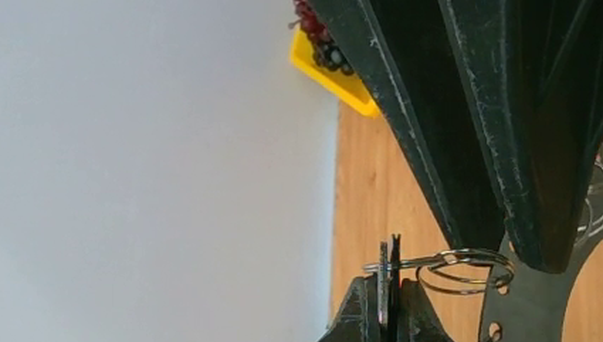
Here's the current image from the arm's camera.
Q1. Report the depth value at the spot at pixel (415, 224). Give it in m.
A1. 0.624 meters from the camera.

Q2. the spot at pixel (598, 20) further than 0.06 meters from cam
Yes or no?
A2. Yes

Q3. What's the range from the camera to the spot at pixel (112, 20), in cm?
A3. 74.3 centimeters.

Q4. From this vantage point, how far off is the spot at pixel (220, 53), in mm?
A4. Maybe 792 millimeters.

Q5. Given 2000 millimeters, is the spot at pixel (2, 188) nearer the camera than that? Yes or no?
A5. Yes

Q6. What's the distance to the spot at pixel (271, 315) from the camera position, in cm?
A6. Its depth is about 75.2 centimeters.

